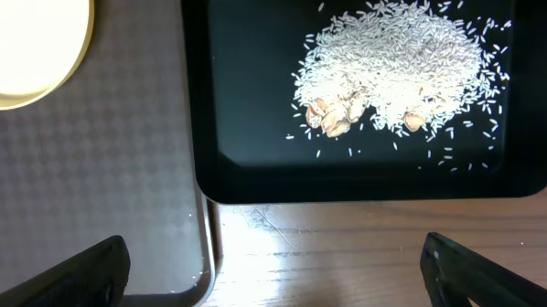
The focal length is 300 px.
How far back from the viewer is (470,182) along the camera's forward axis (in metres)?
0.26

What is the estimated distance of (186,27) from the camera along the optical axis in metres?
0.24

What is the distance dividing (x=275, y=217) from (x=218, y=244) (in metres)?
0.06

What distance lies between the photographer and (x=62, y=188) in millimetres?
283

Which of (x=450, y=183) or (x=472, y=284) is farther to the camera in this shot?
(x=450, y=183)

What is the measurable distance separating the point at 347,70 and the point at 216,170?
0.14 m

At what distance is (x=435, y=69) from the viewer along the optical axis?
9.71 inches

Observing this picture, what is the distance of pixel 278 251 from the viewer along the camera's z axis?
0.28m

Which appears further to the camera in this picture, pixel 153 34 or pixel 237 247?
pixel 237 247

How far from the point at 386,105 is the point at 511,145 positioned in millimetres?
112

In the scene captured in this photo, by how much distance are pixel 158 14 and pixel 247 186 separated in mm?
169

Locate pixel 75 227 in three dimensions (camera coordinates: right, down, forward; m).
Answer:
(-0.196, 0.073, 0.289)

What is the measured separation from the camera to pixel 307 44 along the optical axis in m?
0.25

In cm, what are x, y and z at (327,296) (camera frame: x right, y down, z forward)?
(5.3, 13.9, 28.9)

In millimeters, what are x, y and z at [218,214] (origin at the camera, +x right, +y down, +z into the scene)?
(-52, 58, 281)

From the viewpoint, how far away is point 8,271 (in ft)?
0.98

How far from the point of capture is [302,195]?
0.810 ft

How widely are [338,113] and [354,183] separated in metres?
0.06

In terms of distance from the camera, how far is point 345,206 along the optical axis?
10.80 inches

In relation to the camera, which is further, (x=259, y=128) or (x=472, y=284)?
(x=259, y=128)

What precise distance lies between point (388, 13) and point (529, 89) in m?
0.13
